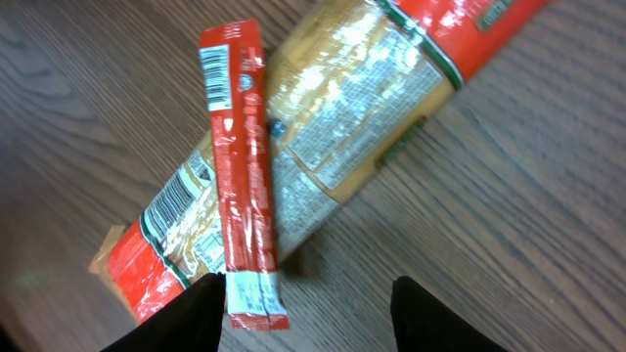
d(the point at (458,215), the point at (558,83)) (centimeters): 8
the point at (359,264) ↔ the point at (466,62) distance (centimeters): 12
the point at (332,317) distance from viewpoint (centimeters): 19
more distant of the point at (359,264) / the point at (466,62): point at (359,264)
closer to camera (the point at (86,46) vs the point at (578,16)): point at (578,16)
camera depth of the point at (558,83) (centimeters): 15
